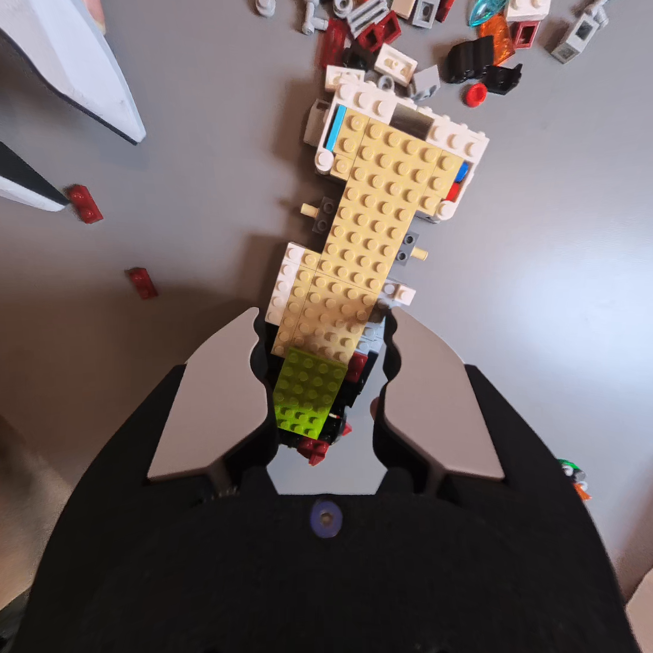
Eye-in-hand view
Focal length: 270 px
Is the surface at (x=644, y=168) farther from the camera than the surface at (x=6, y=371)? (Y/N) Answer: N
How far from the camera would you say the surface at (x=312, y=333) is (inches)? Answer: I'd estimate 5 inches.
depth from camera for the surface at (x=509, y=346)
Use inches. Answer: Approximately 6 inches.
I'd like the distance from the camera to the surface at (x=155, y=355). Use inches. Answer: The camera is 7 inches from the surface at (x=155, y=355).
Say how far the surface at (x=155, y=355) is from the surface at (x=644, y=168). Use inches. Answer: ~11 inches
Give me the depth of the surface at (x=51, y=328). Use inches. Answer: Somewhere near 6 inches.
What's the distance between the surface at (x=91, y=648) and the surface at (x=6, y=371) (inches)? Answer: Somewhere around 9 inches.
Any idea how far the surface at (x=312, y=333) is from the surface at (x=509, y=346) (inches)? Answer: It comes to 5 inches.
